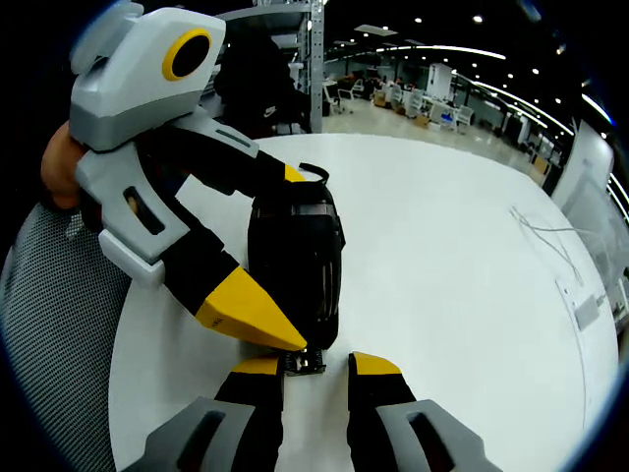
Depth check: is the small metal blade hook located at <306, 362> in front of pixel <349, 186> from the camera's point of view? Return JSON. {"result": true}
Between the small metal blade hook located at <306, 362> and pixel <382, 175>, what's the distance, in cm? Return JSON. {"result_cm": 25.7}
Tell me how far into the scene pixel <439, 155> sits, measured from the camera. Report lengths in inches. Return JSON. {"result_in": 14.2}
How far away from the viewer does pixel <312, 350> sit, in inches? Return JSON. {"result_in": 4.4}
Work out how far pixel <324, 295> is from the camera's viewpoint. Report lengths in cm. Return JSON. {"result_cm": 9.1}
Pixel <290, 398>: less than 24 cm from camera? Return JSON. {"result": true}
